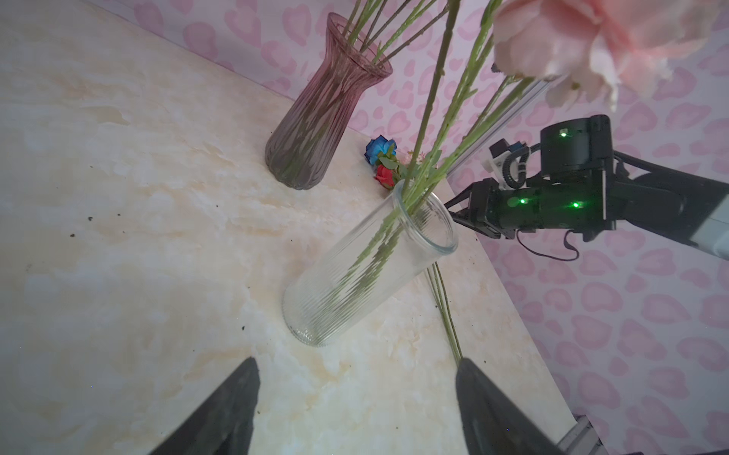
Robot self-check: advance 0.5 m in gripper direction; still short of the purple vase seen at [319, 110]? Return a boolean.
false

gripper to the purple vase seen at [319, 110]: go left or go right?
left

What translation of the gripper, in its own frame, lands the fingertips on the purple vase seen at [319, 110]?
0.042 m left, 0.066 m up, 0.311 m forward

